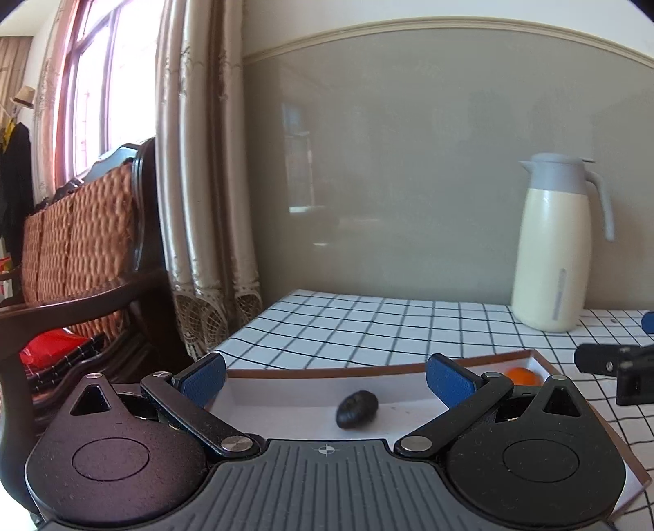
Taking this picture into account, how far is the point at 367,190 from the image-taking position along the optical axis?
0.575 m

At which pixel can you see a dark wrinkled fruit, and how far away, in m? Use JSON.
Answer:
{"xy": [357, 409], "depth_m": 0.253}

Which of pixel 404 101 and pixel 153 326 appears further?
pixel 153 326

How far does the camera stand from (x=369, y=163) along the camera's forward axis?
1.833ft

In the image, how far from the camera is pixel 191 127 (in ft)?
1.673

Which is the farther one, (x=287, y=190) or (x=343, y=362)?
(x=287, y=190)

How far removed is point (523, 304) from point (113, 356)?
85.5cm

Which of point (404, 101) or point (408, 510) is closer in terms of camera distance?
point (408, 510)

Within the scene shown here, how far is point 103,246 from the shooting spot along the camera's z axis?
673 millimetres

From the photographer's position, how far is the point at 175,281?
610mm

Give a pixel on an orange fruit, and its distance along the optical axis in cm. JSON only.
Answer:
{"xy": [521, 376], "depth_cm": 25.6}

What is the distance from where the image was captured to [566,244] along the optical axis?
1.132 ft

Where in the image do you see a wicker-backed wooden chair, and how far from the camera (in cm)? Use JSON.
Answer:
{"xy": [82, 253], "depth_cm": 74.1}

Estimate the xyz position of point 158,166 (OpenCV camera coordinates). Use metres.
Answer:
(-0.368, -0.255, 0.563)

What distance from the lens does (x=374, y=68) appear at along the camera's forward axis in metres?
0.495

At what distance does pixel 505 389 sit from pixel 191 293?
632 millimetres

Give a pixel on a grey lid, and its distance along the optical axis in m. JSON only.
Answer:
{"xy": [557, 174], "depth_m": 0.334}

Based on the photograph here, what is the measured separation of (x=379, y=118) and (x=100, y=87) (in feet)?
4.503

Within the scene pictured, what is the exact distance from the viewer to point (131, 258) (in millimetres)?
640

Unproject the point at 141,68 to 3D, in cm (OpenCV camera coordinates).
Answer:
(-76.4, -88.2, 85.1)

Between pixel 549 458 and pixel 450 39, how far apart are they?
0.665 m
